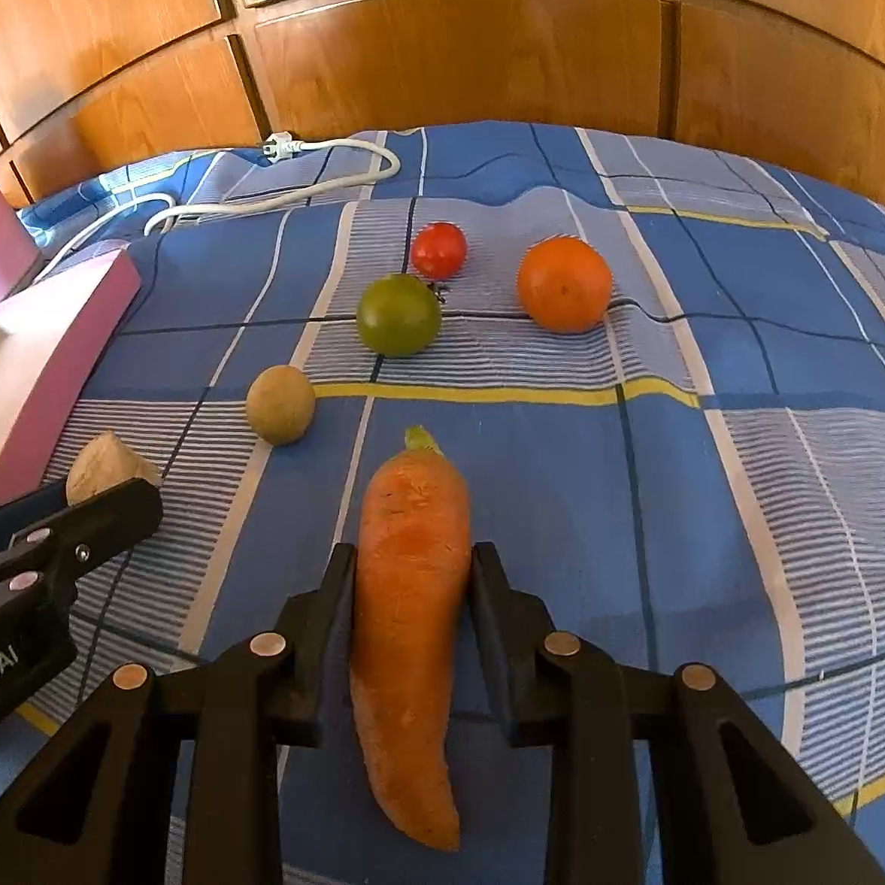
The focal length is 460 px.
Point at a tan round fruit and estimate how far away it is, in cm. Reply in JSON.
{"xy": [281, 405], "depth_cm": 15.6}
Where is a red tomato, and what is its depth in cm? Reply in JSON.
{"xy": [437, 248], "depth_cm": 20.3}
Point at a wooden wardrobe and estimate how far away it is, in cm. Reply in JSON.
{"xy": [423, 43], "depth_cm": 29.6}
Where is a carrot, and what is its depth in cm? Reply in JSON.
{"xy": [412, 584], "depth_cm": 10.1}
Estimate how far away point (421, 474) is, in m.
0.116
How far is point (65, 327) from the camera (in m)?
0.197
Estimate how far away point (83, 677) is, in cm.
11.3
